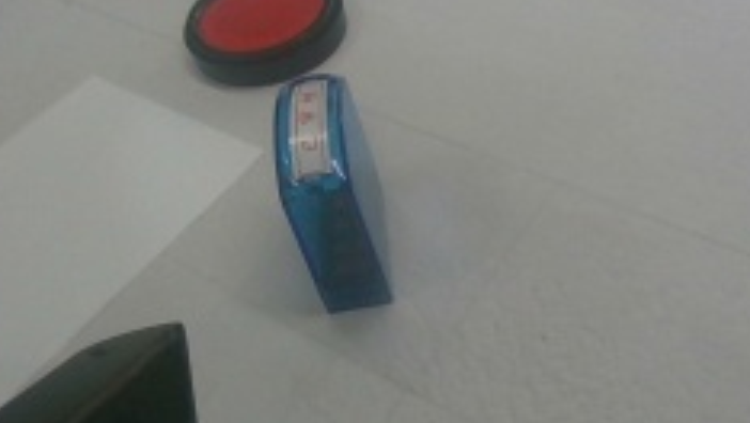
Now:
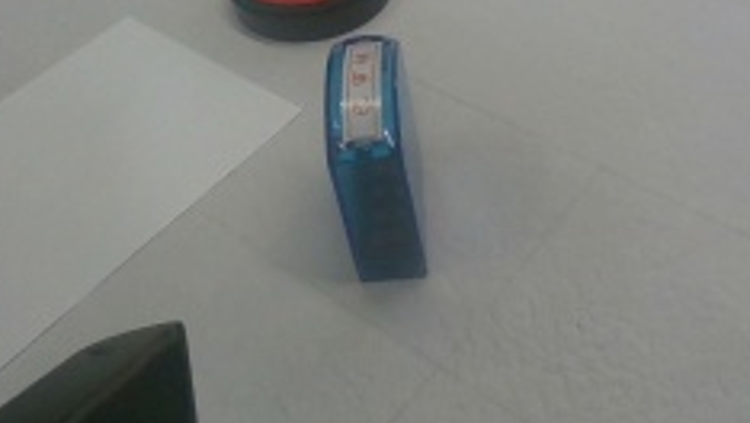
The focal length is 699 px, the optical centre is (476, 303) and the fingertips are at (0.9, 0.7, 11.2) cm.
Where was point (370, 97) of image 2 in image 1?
[317, 133]
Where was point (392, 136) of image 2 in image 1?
[341, 168]
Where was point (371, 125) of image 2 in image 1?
[320, 159]
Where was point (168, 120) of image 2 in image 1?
[134, 172]
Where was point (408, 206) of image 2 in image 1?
[364, 235]
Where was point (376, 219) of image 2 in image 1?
[335, 250]
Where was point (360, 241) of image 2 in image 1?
[322, 273]
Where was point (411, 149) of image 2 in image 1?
[366, 179]
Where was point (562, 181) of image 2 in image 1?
[519, 198]
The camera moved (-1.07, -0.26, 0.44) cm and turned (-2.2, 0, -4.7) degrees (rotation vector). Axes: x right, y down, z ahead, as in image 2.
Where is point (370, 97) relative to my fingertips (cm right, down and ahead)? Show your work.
In image 1: (317, 133)
Lens distortion: small
Corrected for the turn = (317, 133) rotated by (2.2, 0, 4.7) degrees = (331, 92)
Shift in x = 331 − 370 = -39 px
Pixels from centre = 331 − 476 = -145 px
Depth = (focal length × move right − pixels from centre × move ahead) ÷ shift = (699 × (-1.07) − (-145) × 0.44) ÷ (-39) = (-747.93 − (-63.8)) ÷ (-39) = -684.13 ÷ (-39) = 17.5 cm
Right of the camera = (x − centre x) × depth ÷ focal length = (370 − 476) × 17.5 ÷ 699 = -2.7 cm
Down from the camera = (y − centre y) × depth ÷ focal length = (97 − 303) × 17.5 ÷ 699 = -5.2 cm
From the fingertips = (right, down, depth) − fingertips = (-2.7, -5.2, 17.5) − (0.9, 0.7, 11.2) = (-3.6, -5.9, 6.3) cm
Between the fingers? no
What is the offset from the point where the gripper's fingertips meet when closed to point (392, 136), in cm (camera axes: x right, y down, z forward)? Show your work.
In image 1: (341, 168)
Lens distortion: small
Corrected for the turn = (341, 168) rotated by (2.2, 0, 4.7) degrees = (353, 129)
Shift in x = 353 − 392 = -39 px
Pixels from centre = 353 − 476 = -123 px
Depth = (focal length × move right − pixels from centre × move ahead) ÷ shift = (699 × (-1.07) − (-123) × 0.44) ÷ (-39) = (-747.93 − (-54.12)) ÷ (-39) = -693.81 ÷ (-39) = 17.8 cm
Right of the camera = (x − centre x) × depth ÷ focal length = (392 − 476) × 17.8 ÷ 699 = -2.1 cm
Down from the camera = (y − centre y) × depth ÷ focal length = (136 − 303) × 17.8 ÷ 699 = -4.3 cm
From the fingertips = (right, down, depth) − fingertips = (-2.1, -4.3, 17.8) − (0.9, 0.7, 11.2) = (-3.0, -5.0, 6.6) cm
Between the fingers? no
